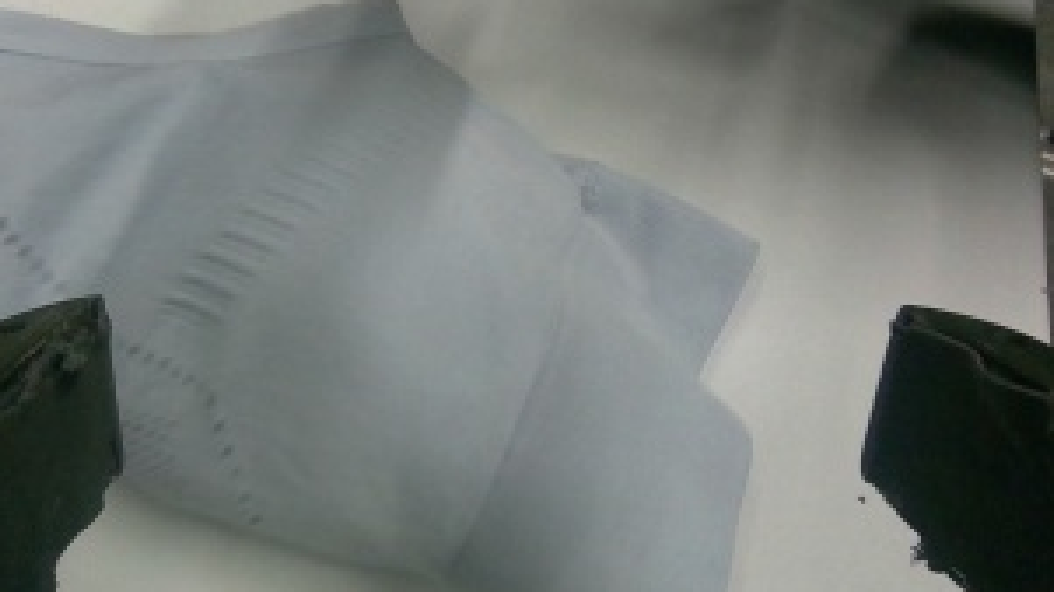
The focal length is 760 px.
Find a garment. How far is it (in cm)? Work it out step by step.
Pixel: (292, 152)
Opposite edges: (146, 488), (311, 12)
Size in pixels = sqrt((311 - 146)^2 + (488 - 12)^2) = 504 px
Physical size ≈ 14.1 cm
Distance from the camera = focal length * physical size / size in pixels = 760 * 14.1 / 504 = 21.3 cm
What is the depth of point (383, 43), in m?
0.224
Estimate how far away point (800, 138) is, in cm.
28.7
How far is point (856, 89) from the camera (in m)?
0.301
